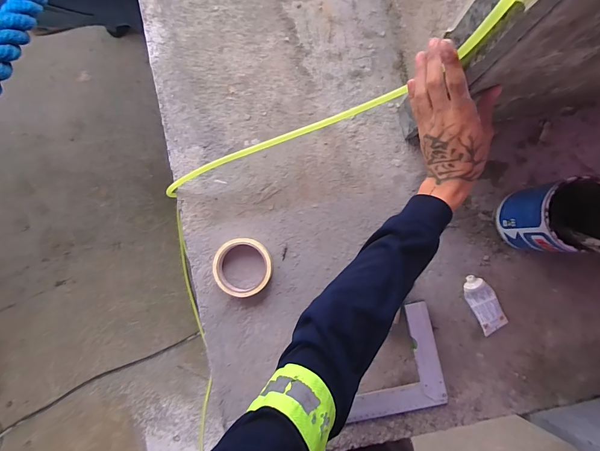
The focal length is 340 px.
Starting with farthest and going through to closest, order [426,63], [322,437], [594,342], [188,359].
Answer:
[188,359] → [594,342] → [426,63] → [322,437]

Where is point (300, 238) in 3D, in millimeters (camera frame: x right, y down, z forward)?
(1, 22, 563)

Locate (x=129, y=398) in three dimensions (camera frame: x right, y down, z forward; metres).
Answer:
(-0.650, 0.659, 1.276)

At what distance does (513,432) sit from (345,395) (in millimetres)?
1366

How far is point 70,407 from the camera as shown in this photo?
1315mm

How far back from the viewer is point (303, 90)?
0.575 meters

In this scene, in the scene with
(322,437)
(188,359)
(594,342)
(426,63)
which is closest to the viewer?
(322,437)

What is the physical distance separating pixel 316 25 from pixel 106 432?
1.541m

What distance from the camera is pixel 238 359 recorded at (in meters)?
0.561

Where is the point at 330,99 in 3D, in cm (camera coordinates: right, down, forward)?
(5.2, -21.5, 57.2)

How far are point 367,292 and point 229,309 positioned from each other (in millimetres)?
294

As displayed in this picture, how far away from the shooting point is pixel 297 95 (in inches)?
22.62

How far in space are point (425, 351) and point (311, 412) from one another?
1.056ft

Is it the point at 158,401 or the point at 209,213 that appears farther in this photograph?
the point at 158,401

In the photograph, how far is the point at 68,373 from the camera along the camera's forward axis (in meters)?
1.273

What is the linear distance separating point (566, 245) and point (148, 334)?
4.318 ft

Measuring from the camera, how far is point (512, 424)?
4.196 ft

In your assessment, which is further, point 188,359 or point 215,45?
point 188,359

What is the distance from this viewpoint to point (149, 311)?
126.4 centimetres

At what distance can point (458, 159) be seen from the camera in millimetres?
374

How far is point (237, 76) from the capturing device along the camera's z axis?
579 mm

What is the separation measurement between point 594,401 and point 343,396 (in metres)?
0.487

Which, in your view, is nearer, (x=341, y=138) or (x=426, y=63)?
(x=426, y=63)
